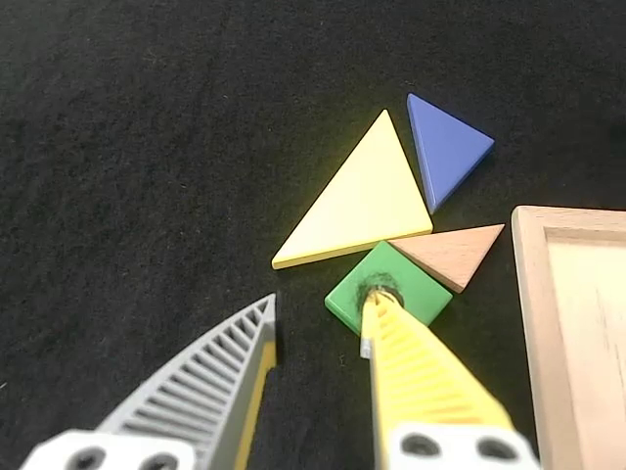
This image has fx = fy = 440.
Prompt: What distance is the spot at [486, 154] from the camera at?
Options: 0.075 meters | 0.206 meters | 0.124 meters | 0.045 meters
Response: 0.206 meters

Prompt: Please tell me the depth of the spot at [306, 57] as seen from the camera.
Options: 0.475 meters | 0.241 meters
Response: 0.241 meters

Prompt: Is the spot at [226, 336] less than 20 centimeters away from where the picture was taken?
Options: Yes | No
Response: Yes

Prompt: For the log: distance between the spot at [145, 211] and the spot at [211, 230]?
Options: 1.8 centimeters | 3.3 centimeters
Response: 3.3 centimeters

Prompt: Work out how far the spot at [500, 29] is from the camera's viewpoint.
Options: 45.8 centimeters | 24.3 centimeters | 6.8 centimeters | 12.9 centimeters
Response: 24.3 centimeters

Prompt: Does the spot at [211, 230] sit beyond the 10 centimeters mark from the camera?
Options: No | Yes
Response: Yes

